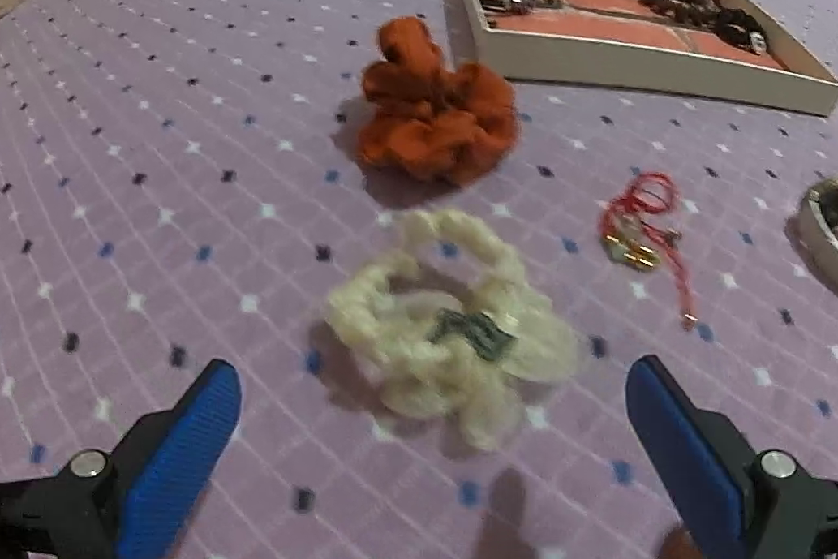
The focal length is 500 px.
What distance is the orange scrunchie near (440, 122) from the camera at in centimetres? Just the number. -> 22.2
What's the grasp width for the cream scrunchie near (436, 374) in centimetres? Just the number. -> 6.8
